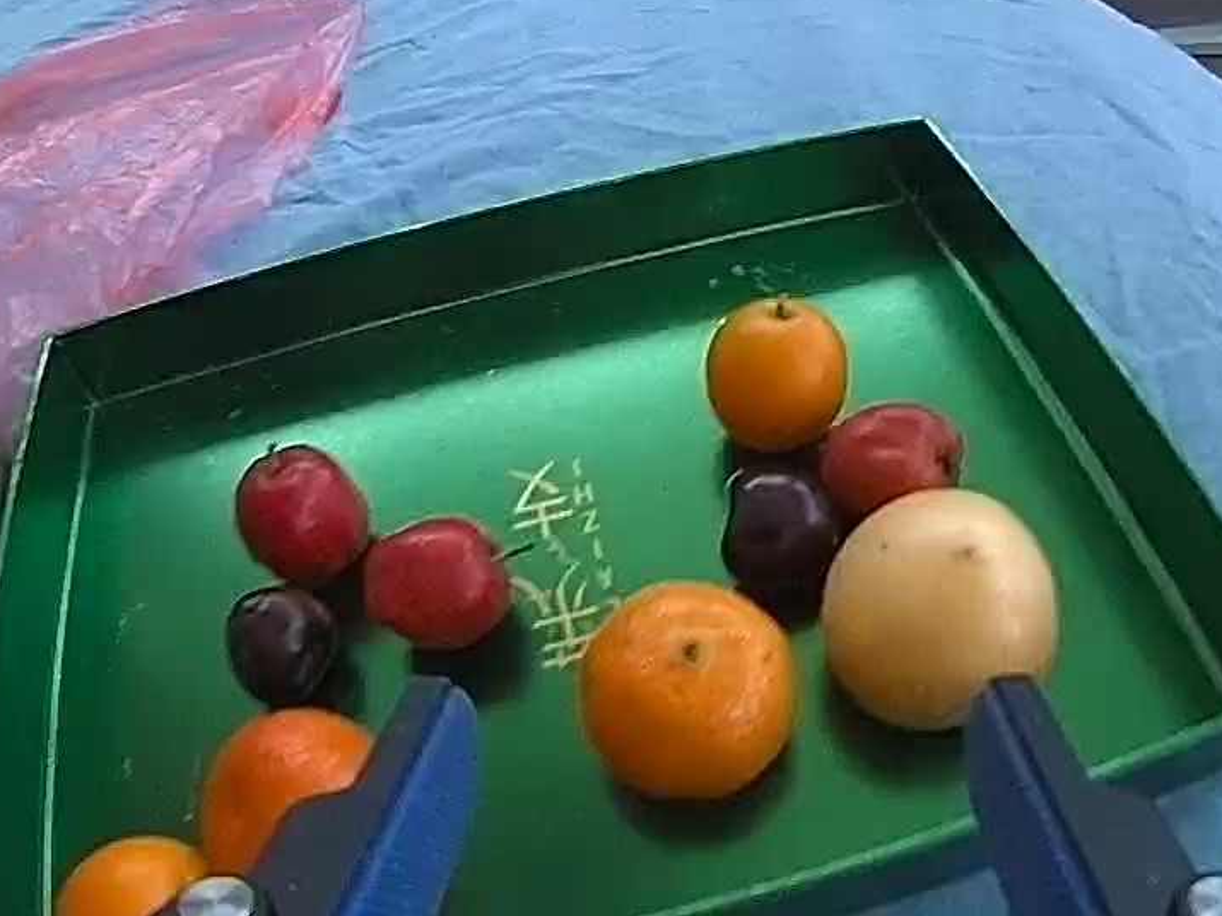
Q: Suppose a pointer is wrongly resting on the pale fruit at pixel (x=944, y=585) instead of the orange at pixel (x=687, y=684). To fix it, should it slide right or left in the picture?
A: left
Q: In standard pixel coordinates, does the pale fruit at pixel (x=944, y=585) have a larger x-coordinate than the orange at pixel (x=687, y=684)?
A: yes
